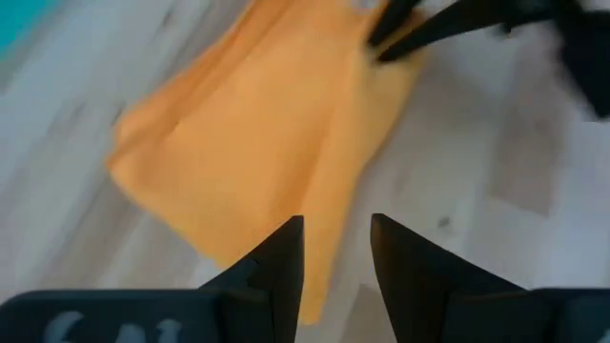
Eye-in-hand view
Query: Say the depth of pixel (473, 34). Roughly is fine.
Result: 22 cm
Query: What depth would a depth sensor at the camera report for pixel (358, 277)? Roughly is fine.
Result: 17 cm
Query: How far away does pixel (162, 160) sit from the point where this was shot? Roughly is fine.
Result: 18 cm
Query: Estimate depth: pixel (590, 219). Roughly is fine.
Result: 18 cm
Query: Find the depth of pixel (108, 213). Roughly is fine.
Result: 18 cm
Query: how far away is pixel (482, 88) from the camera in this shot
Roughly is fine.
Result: 21 cm
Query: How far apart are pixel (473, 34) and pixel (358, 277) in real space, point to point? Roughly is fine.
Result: 19 cm
